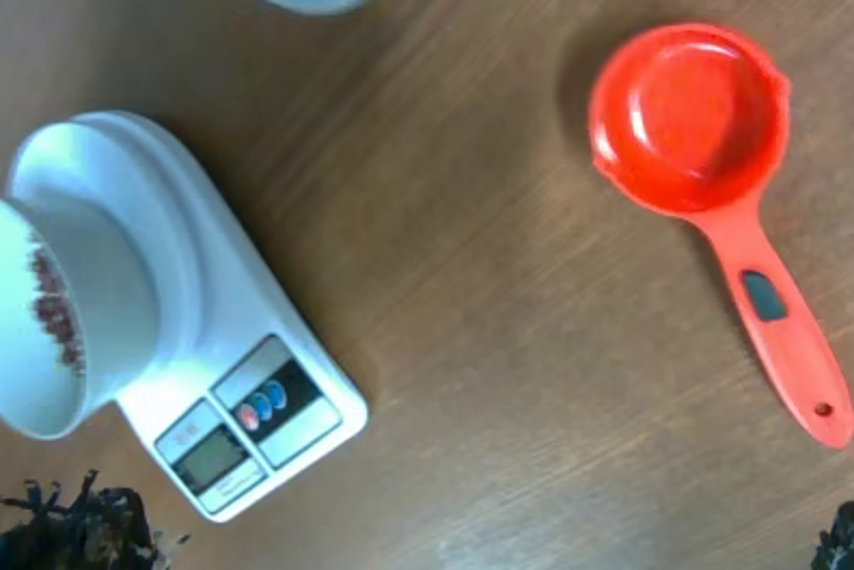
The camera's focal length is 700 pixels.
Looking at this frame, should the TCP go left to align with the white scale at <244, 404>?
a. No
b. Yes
b. Yes

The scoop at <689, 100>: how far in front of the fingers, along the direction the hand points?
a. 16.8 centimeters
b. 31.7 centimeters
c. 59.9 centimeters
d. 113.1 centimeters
a. 16.8 centimeters

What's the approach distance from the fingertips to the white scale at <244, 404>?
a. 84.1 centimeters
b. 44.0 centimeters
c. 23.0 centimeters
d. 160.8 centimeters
c. 23.0 centimeters

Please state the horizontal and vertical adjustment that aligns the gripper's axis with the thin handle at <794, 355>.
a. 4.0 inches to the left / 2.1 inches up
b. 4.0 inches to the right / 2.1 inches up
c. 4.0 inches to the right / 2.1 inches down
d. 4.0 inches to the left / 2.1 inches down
c. 4.0 inches to the right / 2.1 inches down

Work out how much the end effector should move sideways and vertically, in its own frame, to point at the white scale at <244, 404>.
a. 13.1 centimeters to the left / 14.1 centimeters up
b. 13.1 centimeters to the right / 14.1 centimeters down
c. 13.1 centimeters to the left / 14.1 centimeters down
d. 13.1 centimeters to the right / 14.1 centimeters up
c. 13.1 centimeters to the left / 14.1 centimeters down

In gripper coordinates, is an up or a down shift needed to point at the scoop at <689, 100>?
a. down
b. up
b. up

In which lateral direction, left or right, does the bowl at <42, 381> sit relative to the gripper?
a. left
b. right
a. left

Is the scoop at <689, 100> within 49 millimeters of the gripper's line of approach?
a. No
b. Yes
a. No

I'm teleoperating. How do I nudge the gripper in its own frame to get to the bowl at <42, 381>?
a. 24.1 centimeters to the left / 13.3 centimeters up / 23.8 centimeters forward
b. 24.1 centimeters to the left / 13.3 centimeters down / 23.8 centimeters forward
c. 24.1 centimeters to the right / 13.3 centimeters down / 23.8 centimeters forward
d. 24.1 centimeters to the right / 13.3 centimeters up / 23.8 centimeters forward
b. 24.1 centimeters to the left / 13.3 centimeters down / 23.8 centimeters forward

